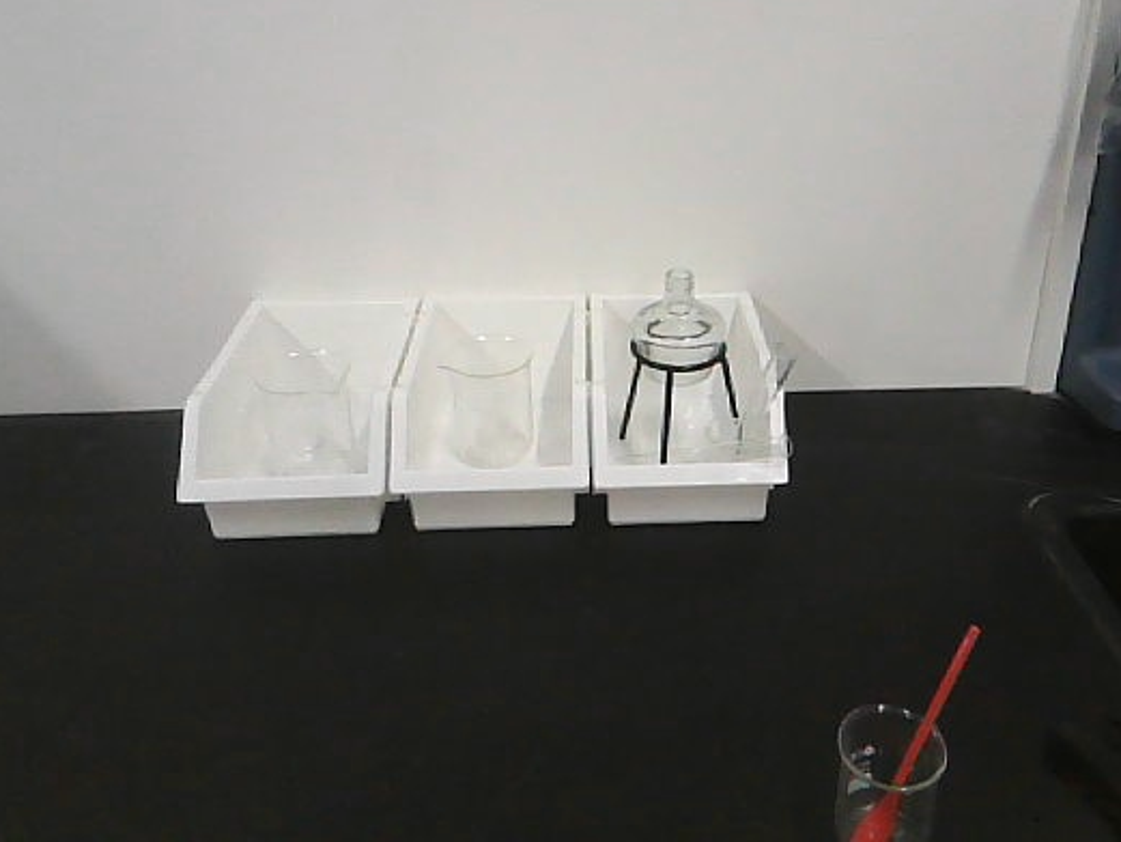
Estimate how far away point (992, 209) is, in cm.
100.2
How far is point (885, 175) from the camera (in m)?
0.980
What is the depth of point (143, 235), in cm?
97.2
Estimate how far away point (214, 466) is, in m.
0.833
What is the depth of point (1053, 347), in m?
1.055
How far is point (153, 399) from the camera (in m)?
1.039
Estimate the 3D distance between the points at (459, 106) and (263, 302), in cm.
26.7
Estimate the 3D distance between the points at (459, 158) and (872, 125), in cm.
37.4
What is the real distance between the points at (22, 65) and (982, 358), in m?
0.920
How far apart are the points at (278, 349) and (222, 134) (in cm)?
20.4
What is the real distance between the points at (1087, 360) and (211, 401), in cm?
80.2
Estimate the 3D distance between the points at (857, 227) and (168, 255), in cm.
64.2
